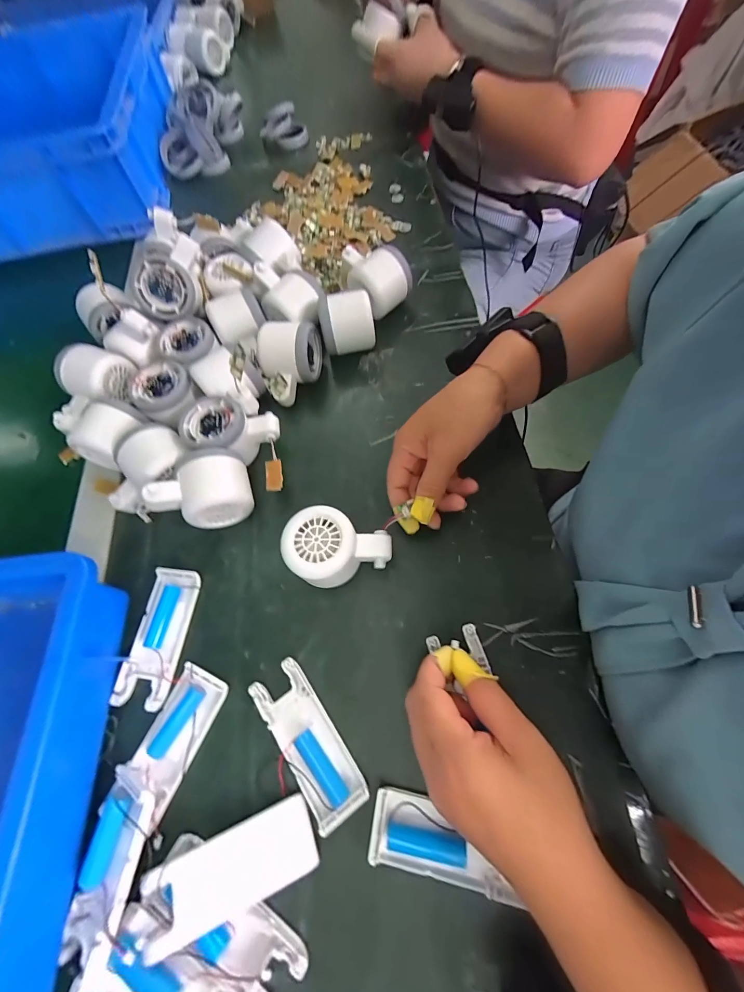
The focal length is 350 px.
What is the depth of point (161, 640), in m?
0.286
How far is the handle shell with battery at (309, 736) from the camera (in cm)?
25.7
